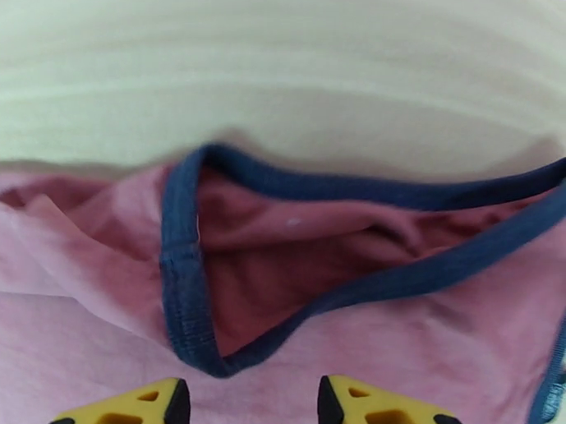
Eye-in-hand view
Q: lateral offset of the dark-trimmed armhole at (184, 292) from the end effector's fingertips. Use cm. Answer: 3.0 cm to the left.
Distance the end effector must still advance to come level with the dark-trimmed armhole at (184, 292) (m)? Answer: Approx. 0.060 m.
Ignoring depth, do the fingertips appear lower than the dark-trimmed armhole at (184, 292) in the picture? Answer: Yes.
